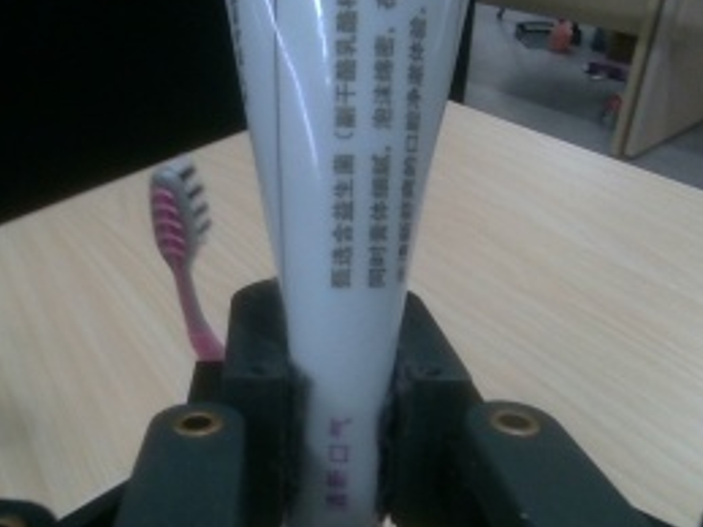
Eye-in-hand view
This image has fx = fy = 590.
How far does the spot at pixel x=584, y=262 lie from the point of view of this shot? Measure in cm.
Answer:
about 42.3 cm
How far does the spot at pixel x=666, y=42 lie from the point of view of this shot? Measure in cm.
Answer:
about 175.4 cm
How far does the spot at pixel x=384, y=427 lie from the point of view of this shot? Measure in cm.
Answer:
about 8.0 cm
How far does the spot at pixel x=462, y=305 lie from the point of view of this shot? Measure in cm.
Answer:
about 39.2 cm
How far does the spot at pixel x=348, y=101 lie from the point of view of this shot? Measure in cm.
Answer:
about 6.3 cm
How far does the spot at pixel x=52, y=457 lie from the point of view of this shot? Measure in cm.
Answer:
about 30.2 cm
